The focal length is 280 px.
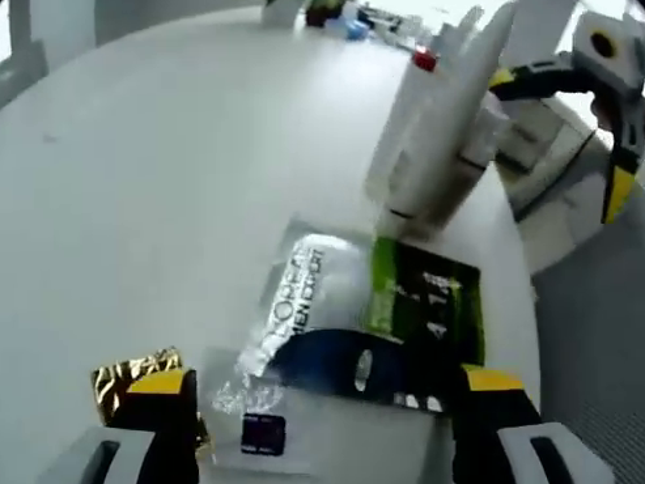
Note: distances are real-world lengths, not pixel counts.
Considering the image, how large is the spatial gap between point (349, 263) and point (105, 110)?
0.383m

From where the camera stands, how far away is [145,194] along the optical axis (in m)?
0.190

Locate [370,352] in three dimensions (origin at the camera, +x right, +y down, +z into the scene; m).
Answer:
(0.028, 0.063, 0.149)

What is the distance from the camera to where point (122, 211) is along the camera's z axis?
0.573ft

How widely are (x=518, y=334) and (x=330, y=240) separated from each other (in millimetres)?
175

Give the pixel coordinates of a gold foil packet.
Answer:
[130,378]

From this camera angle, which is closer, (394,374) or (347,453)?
(347,453)

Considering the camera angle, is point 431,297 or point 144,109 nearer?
point 431,297

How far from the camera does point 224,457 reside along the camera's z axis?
0.100 metres

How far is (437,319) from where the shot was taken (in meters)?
0.171

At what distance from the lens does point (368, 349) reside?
0.491ft

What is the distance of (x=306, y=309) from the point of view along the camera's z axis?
15.9 centimetres

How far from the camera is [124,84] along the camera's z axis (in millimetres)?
320

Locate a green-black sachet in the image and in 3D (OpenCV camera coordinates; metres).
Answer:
(427, 317), at (0.070, 0.049, 0.170)

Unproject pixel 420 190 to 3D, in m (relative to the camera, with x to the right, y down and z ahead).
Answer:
(0.061, -0.032, 0.163)

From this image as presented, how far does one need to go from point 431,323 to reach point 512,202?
0.239 m

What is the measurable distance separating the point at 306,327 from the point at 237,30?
854 mm

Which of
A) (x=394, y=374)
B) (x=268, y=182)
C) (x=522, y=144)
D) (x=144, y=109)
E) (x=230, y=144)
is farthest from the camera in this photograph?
(x=522, y=144)

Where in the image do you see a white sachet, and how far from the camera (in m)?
(309, 297), 0.165 m

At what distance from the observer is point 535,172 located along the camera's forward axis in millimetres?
275

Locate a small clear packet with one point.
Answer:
[257,423]
